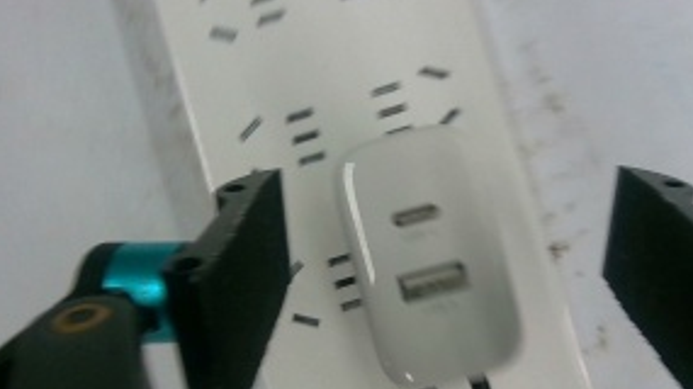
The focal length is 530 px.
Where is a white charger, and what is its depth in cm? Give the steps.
Location: (434, 275)
Edges: (401, 132), (456, 377)
Size in pixels = √((456 - 401)² + (377 - 132)²) = 251 px
Real size ≈ 6.8 cm
Depth = focal length · real size / size in pixels = 530 · 6.8 / 251 = 14.4 cm
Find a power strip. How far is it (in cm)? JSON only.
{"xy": [322, 37], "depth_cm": 14.8}
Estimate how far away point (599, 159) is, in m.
0.174
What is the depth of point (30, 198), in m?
0.178
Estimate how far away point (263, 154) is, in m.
0.147
